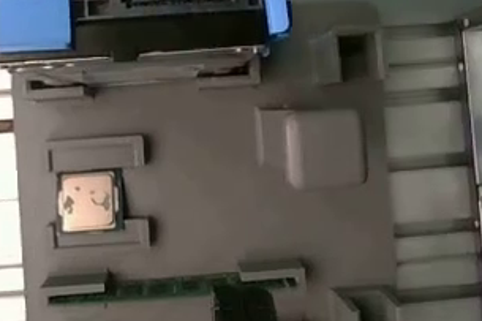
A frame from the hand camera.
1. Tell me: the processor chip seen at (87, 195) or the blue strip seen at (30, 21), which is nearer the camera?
The blue strip.
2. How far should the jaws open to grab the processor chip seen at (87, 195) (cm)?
I'd estimate 3.5 cm.
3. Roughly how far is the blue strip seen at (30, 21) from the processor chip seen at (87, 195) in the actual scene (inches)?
My estimate is 6.5 in.
